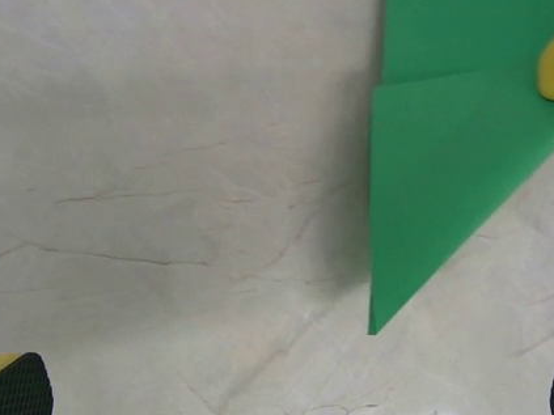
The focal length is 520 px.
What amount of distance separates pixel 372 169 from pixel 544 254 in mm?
100

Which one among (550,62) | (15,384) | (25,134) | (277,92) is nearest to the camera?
(15,384)

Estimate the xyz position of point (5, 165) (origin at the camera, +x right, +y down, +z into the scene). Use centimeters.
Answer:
(-9.0, -1.4, 17.3)

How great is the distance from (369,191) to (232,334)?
0.254 ft

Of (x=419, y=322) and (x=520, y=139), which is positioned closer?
(x=520, y=139)

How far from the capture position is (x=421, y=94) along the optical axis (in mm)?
186

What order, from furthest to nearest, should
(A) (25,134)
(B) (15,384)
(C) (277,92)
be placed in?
(C) (277,92), (A) (25,134), (B) (15,384)

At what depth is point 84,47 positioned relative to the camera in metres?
0.18

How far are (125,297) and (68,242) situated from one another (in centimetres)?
2.6

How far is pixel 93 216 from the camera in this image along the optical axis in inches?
7.01

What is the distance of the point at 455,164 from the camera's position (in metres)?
0.17

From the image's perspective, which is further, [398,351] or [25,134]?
[398,351]

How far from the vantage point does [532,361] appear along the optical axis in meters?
0.22

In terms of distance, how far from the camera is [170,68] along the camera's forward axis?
19.2 cm

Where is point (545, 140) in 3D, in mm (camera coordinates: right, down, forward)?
(85, -21, 158)

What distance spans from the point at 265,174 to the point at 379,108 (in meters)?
0.05

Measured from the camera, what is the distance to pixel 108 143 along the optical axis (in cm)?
18.2

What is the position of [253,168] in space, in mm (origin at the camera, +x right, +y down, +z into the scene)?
(-9, -15, 196)

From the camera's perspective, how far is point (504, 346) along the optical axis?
21.6cm

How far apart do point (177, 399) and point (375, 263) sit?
0.270ft

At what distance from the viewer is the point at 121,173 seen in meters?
0.18

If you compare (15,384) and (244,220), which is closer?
(15,384)
